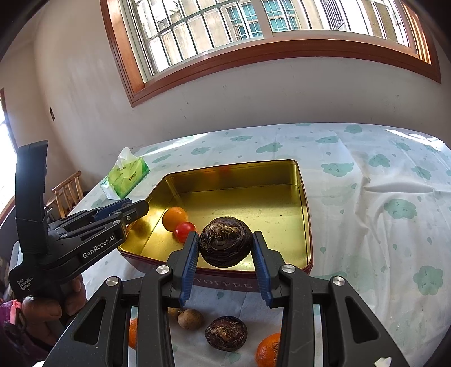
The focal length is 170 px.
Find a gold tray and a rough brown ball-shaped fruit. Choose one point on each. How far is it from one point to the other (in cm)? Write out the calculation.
Gold tray: at (263, 194), depth ~ 27.4 cm
Rough brown ball-shaped fruit: at (226, 241), depth ~ 10.5 cm
Offset across the image ~ 6.8 cm
Depth offset = 27.4 - 10.5 = 16.9 cm
Total distance = sqrt(offset across the image**2 + depth offset**2) = sqrt(6.8**2 + 16.9**2) = 18.2 cm
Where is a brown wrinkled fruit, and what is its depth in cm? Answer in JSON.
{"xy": [190, 319], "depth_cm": 13.1}
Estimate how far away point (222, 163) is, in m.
0.399
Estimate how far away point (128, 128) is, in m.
0.914
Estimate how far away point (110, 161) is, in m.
1.240
